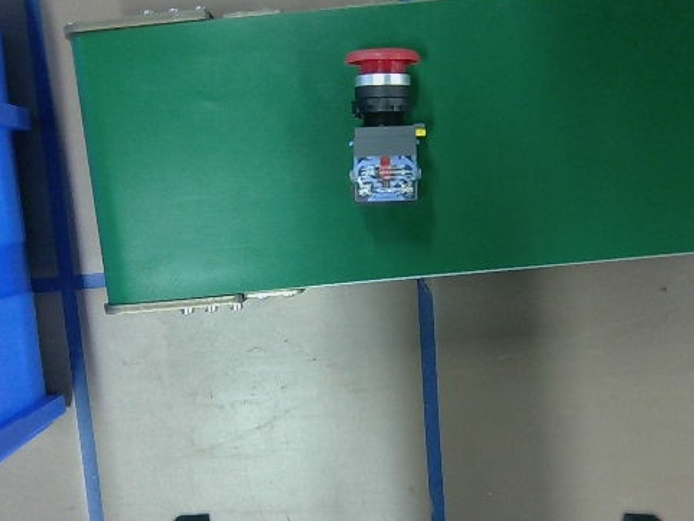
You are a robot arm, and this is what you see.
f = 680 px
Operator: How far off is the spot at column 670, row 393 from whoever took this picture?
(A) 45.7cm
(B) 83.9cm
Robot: A
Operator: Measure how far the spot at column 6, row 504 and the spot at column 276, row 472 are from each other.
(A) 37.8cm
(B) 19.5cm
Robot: B
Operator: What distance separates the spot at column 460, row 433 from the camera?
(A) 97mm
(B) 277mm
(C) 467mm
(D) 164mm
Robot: C
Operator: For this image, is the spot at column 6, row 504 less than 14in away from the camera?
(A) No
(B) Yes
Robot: A
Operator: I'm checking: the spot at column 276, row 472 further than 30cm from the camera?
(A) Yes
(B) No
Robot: A
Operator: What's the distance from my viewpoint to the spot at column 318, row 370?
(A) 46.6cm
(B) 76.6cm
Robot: A
